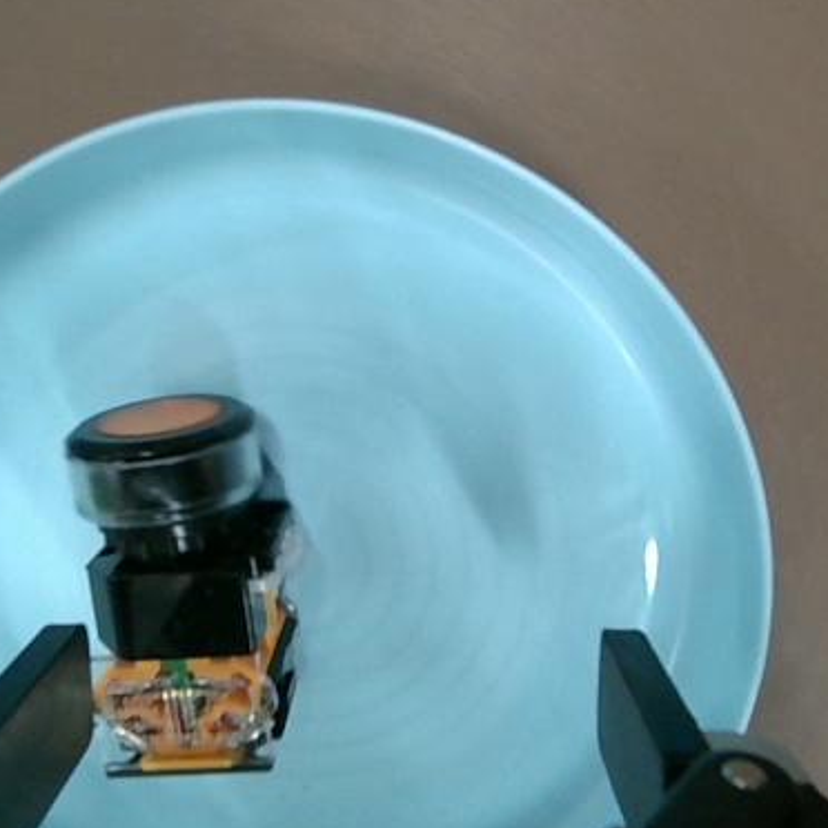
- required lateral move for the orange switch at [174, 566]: left
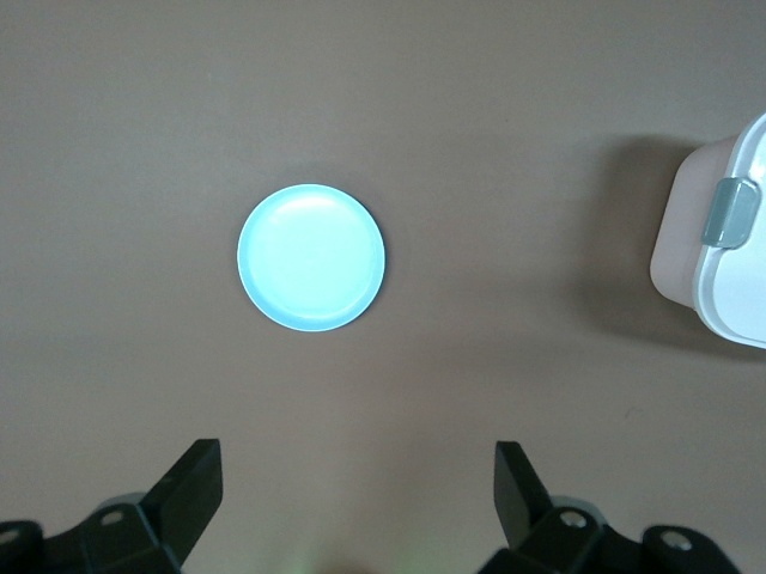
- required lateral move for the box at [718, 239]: right
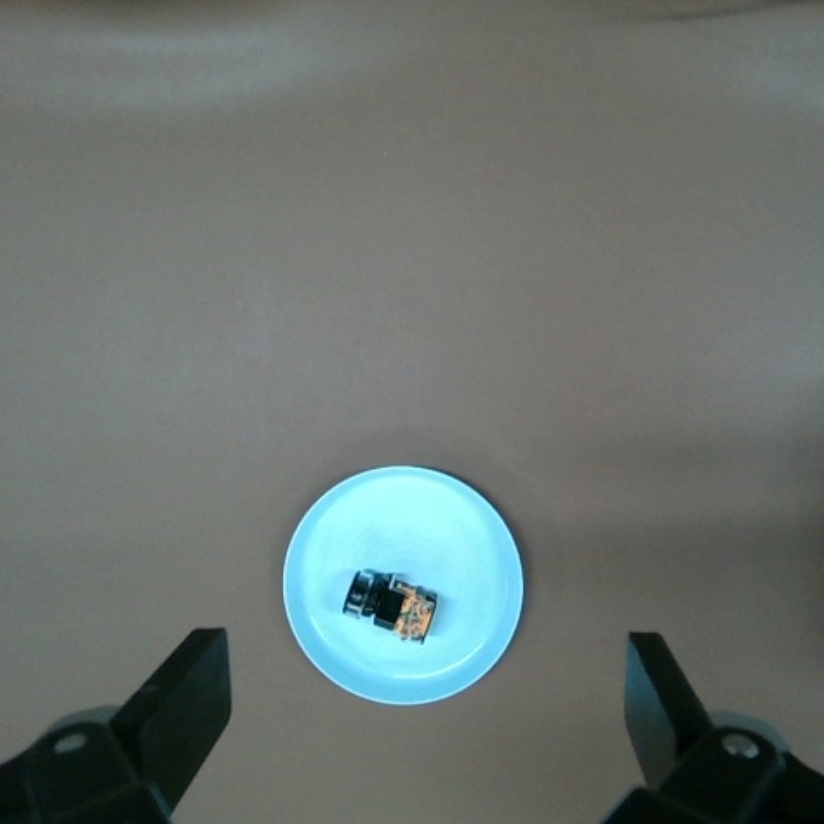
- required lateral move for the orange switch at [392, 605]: left
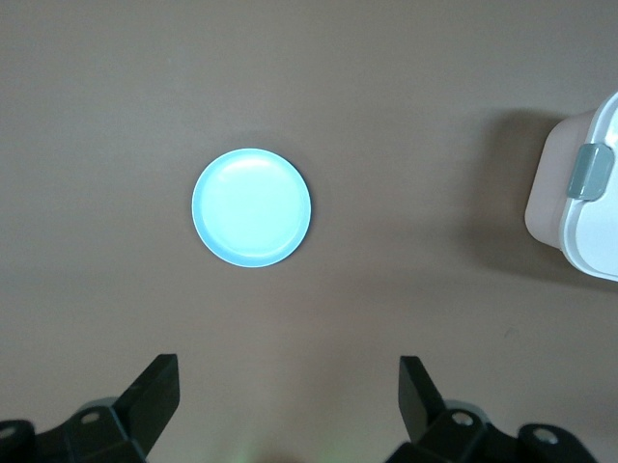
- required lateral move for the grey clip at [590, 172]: right
